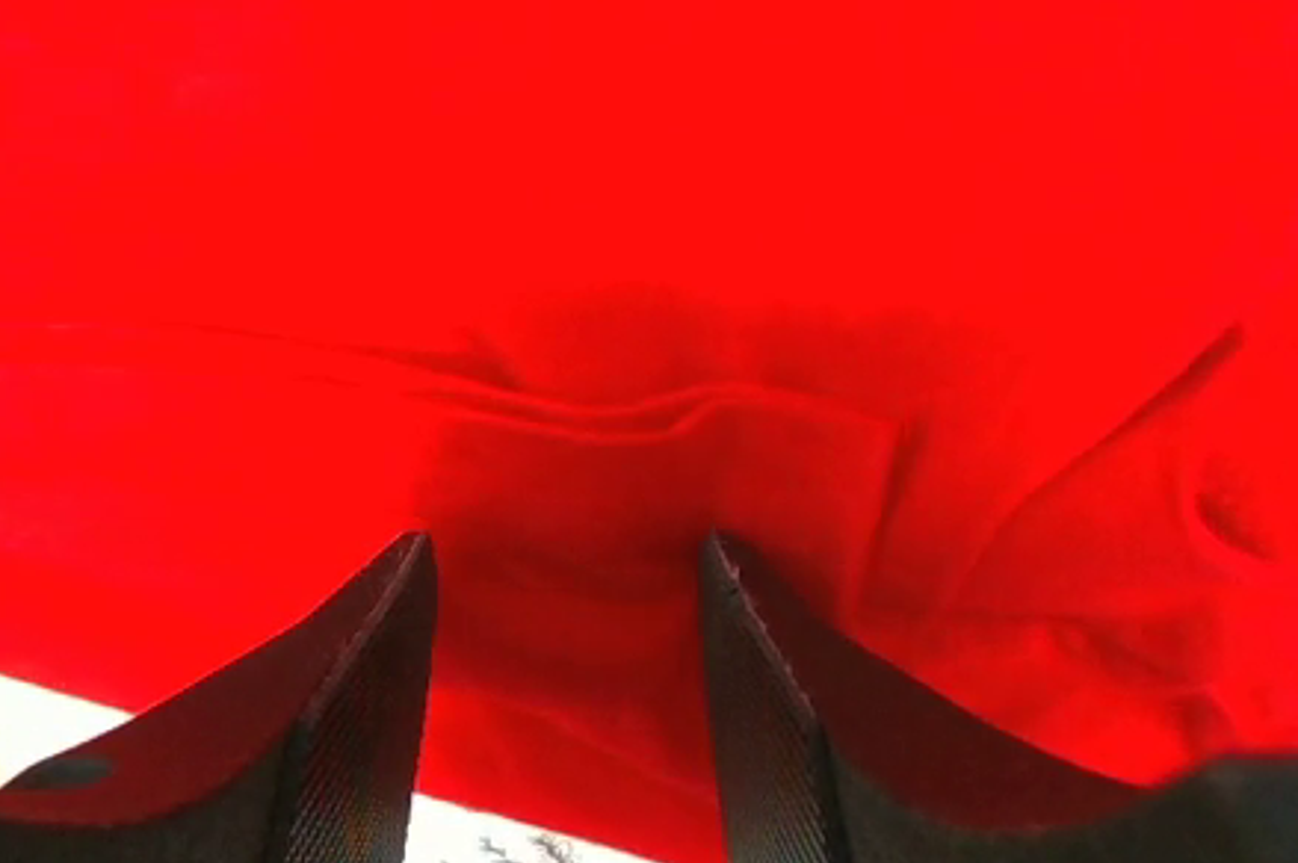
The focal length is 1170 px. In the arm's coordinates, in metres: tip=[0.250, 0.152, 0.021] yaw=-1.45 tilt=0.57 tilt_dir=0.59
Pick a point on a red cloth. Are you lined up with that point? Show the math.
Red cloth: at (912, 140)
Where the gripper would land: (572, 548)
Offset right in the image: about 0.038 m
Offset up in the image: about 0.054 m
Image right, in the arm's axes = (cos(yaw), sin(yaw)) = (cos(-1.45), sin(-1.45)) = (0.121, -0.993)
Image up, in the arm's axes = (-sin(yaw), cos(yaw)) = (0.993, 0.121)
Move = offset right * image right + offset up * image up = 0.038 * (0.121, -0.993) + 0.054 * (0.993, 0.121) = (0.058, -0.031) m
Goal = tip + move = (0.250, 0.152) + (0.058, -0.031) = (0.308, 0.121) m
Distance to move = sqrt(0.058^2 + (-0.031)^2) = 0.066 m
Lined up (within 0.02 m)? 0.066 >= 0.02, so no
